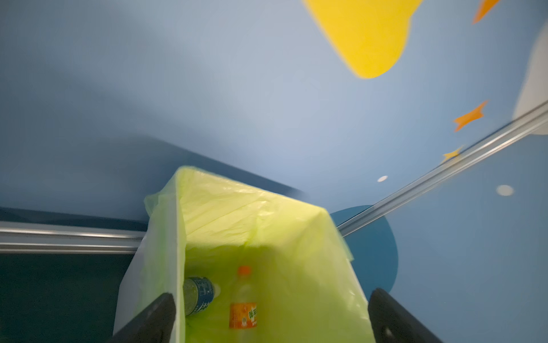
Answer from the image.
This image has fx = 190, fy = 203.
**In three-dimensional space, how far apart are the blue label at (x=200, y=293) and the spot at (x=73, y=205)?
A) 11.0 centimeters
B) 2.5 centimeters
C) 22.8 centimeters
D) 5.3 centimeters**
C

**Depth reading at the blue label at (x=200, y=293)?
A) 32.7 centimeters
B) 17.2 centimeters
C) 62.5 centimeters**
A

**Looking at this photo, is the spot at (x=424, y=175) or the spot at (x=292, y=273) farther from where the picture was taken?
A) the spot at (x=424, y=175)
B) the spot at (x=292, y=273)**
A

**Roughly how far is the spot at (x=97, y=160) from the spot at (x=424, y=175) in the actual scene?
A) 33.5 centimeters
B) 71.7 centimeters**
B

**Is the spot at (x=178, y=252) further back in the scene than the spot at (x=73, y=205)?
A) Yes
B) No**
B

